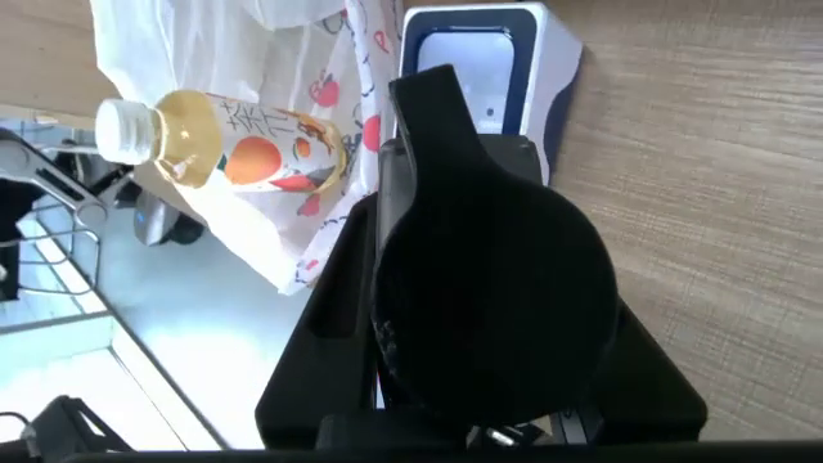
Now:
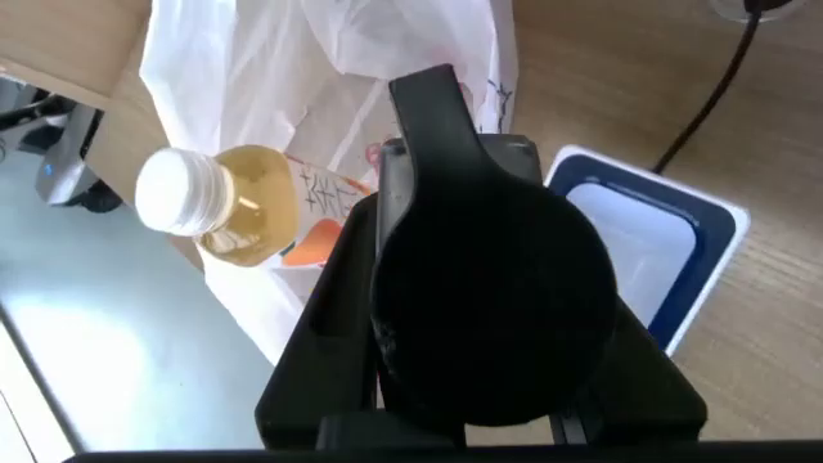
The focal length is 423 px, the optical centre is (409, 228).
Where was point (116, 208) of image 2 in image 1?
[199, 238]
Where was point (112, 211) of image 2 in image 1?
[197, 241]
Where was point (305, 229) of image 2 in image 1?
[231, 144]
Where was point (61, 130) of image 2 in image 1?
[138, 182]
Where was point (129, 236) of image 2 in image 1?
[214, 257]
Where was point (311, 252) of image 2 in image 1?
[247, 167]
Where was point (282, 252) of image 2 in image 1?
[219, 166]
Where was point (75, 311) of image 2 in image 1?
[189, 331]
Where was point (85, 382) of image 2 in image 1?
[210, 388]
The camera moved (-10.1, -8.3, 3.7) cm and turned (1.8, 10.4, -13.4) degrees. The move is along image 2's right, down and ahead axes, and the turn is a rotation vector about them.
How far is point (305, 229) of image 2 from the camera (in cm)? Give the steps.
Match in image 1: (231, 144)
Lens distortion: small
With the camera's turn undone = (231, 144) rotated by (-1.8, -10.4, 13.4) degrees = (161, 99)
Shift in x = 161 − 305 = -144 px
Pixels from centre = 161 − 409 = -248 px
Depth = (focal length × move right − pixels from centre × move ahead) ÷ shift = (423 × (-10.1) − (-248) × 3.7) ÷ (-144) = (-4272.3 − (-917.6)) ÷ (-144) = -3354.7 ÷ (-144) = 23.3 cm
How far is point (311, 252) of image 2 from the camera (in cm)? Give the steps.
Match in image 1: (247, 167)
Lens distortion: small
With the camera's turn undone = (247, 167) rotated by (-1.8, -10.4, 13.4) degrees = (173, 127)
Shift in x = 173 − 311 = -138 px
Pixels from centre = 173 − 409 = -236 px
Depth = (focal length × move right − pixels from centre × move ahead) ÷ shift = (423 × (-10.1) − (-236) × 3.7) ÷ (-138) = (-4272.3 − (-873.2)) ÷ (-138) = -3399.1 ÷ (-138) = 24.6 cm
